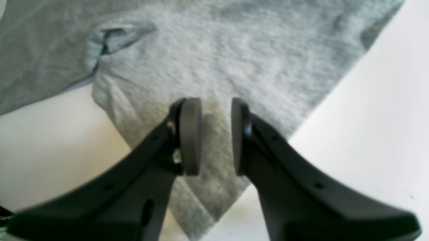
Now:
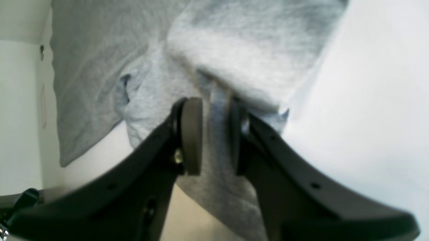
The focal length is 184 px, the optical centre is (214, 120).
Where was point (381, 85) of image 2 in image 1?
[388, 126]
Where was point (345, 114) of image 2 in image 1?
[358, 140]
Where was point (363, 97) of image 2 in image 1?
[373, 130]
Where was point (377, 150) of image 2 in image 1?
[372, 170]
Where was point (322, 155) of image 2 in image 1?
[331, 167]
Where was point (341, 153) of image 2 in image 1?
[346, 168]
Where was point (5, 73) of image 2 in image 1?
out of view
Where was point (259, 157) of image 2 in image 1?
on the gripper
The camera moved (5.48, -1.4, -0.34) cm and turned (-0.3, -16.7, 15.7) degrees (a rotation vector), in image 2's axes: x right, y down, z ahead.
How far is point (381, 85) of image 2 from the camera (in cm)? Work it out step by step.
Same point in image 1: (388, 126)
Lens distortion: small
Corrected for the turn = (388, 126) rotated by (0.3, 16.7, -15.7) degrees = (525, 49)
Parallax in x = 525 − 381 = 144 px
Pixels from centre = 525 − 214 = 311 px
Depth = (focal length × move right − pixels from centre × move ahead) / parallax = (184 × 5.48 − 311 × (-0.34)) / 144 = (1008.32 − (-105.74)) / 144 = 1114.06 / 144 = 7.7 cm
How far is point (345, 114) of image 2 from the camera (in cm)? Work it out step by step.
Same point in image 1: (358, 140)
Lens distortion: small
Corrected for the turn = (358, 140) rotated by (0.3, 16.7, -15.7) degrees = (474, 83)
Parallax in x = 474 − 345 = 129 px
Pixels from centre = 474 − 214 = 260 px
Depth = (focal length × move right − pixels from centre × move ahead) / parallax = (184 × 5.48 − 260 × (-0.34)) / 129 = (1008.32 − (-88.4)) / 129 = 1096.72 / 129 = 8.5 cm
